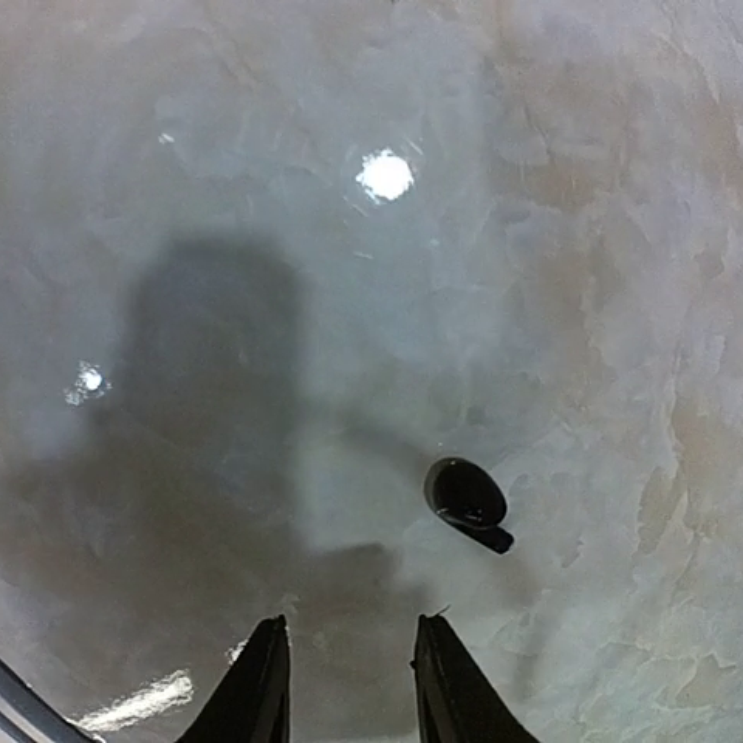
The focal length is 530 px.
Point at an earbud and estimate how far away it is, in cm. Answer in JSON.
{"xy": [468, 499], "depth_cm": 12.7}
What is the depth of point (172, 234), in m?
0.108
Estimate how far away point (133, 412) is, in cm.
11.6
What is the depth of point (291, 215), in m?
0.110
